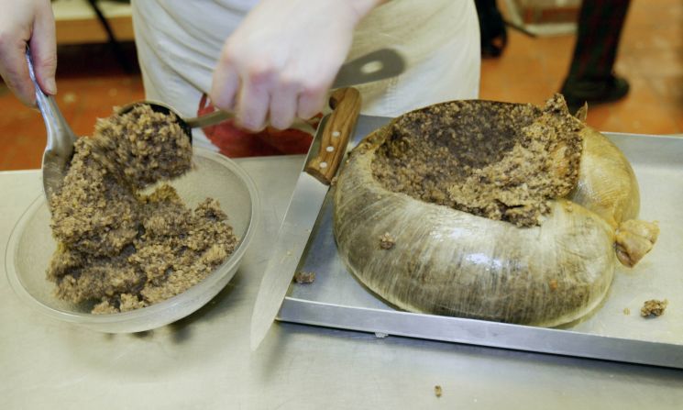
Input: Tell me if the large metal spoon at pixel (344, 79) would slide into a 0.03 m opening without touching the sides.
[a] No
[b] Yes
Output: [a]
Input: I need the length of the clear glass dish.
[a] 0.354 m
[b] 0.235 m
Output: [b]
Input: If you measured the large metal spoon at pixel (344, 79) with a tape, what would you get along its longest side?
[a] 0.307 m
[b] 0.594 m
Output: [a]
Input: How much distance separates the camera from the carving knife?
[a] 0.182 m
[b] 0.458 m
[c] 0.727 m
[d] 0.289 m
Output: [c]
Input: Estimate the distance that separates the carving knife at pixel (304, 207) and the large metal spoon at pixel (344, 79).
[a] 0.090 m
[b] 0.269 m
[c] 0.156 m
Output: [c]
